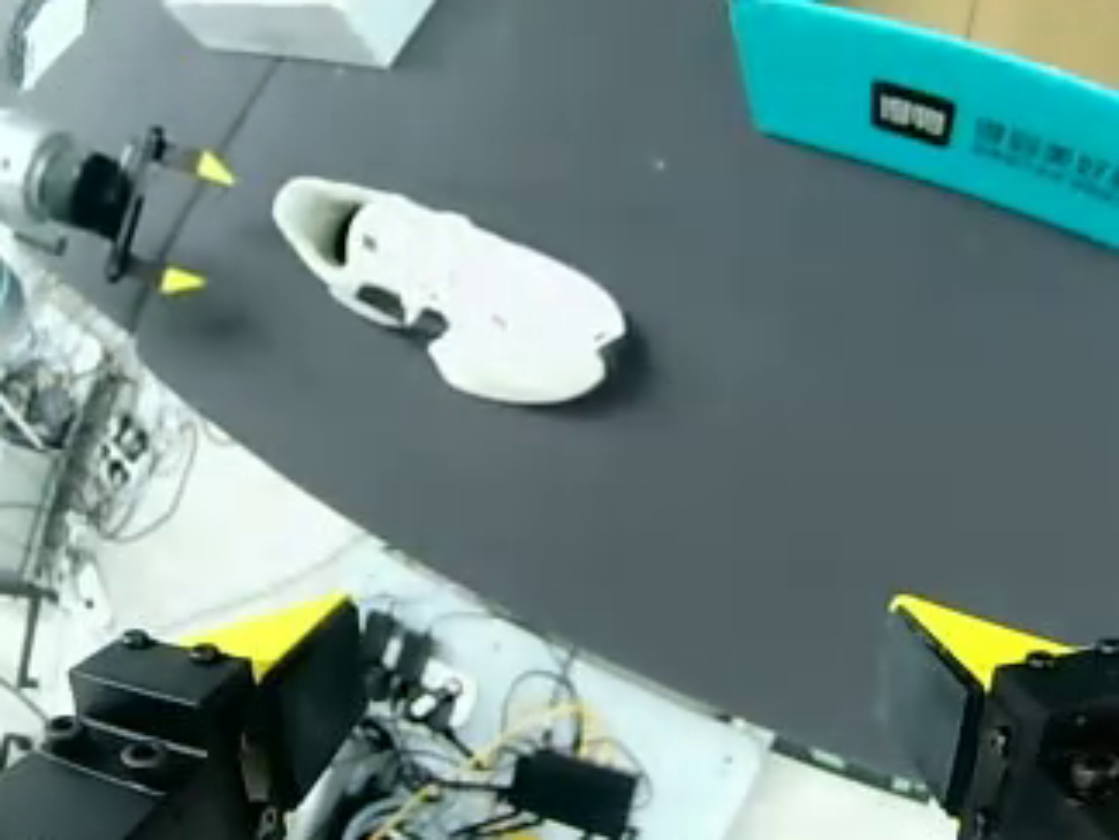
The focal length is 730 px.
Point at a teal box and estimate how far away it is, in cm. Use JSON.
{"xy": [923, 105], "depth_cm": 42.5}
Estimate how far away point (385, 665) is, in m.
1.132
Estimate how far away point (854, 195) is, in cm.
51.7
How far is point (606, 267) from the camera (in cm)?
55.2
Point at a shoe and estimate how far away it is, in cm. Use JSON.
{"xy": [526, 330], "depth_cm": 47.6}
